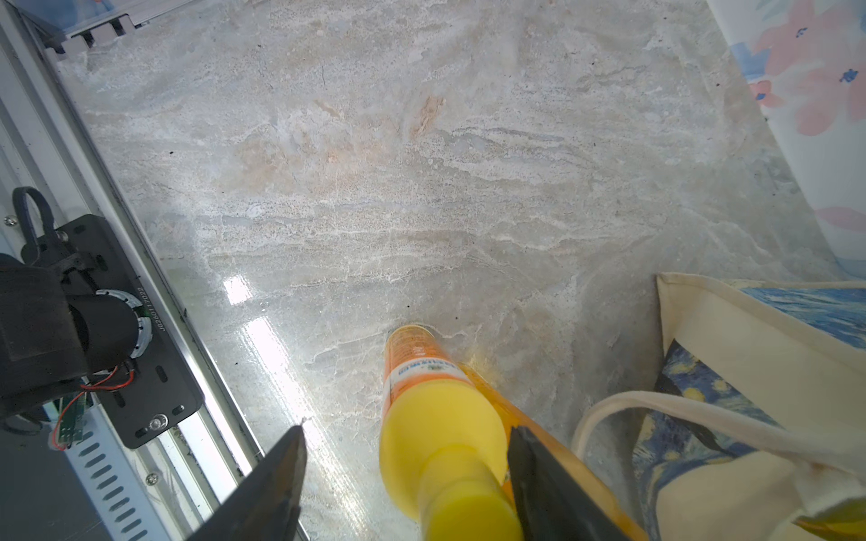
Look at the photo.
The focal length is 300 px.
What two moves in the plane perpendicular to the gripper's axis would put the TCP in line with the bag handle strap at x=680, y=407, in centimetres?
Go 19.1 cm right and 9.2 cm down.
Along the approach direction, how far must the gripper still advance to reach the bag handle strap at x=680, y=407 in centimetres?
9.3 cm from the fingertips.
